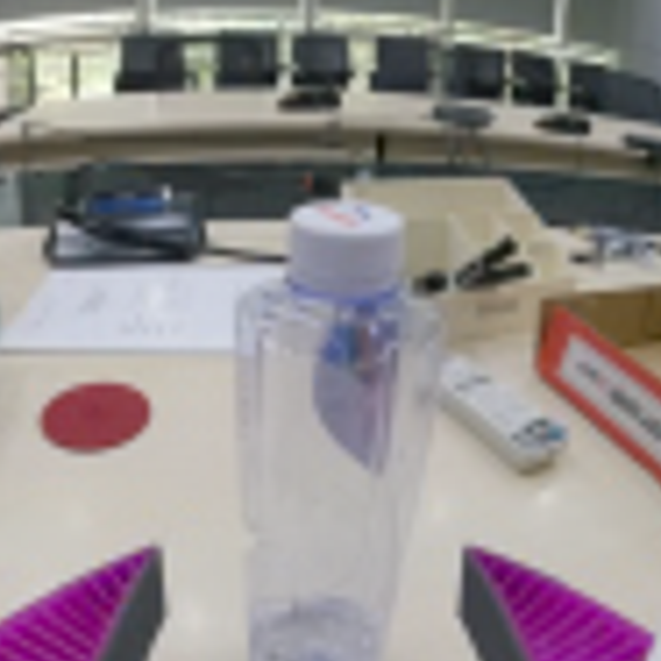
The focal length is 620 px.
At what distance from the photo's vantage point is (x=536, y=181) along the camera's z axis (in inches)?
131.90

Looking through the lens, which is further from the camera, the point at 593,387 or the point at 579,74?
the point at 579,74

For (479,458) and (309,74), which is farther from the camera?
(309,74)

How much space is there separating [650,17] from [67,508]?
472.6cm

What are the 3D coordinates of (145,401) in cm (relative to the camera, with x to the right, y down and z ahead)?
(-14.9, 5.8, 48.5)

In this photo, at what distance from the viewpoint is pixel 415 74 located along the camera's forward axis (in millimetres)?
5043

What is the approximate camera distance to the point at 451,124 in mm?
1895

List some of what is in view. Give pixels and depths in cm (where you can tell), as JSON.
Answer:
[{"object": "small white packet", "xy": [493, 408], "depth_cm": 46.3}, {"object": "red round disc", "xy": [95, 422], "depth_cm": 45.6}, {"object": "clear plastic water bottle", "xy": [323, 444]}]

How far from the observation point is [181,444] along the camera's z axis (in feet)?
1.46

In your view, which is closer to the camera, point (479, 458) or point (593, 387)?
point (479, 458)

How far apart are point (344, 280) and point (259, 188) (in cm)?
261.6

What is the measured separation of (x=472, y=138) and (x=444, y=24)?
4.20 metres

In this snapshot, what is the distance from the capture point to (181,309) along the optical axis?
2.086 feet

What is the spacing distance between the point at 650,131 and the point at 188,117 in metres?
1.98

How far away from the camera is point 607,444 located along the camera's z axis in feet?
1.52

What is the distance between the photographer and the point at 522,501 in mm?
407

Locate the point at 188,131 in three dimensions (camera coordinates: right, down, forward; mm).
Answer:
(-425, -597, 1764)

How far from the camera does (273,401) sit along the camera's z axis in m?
0.17
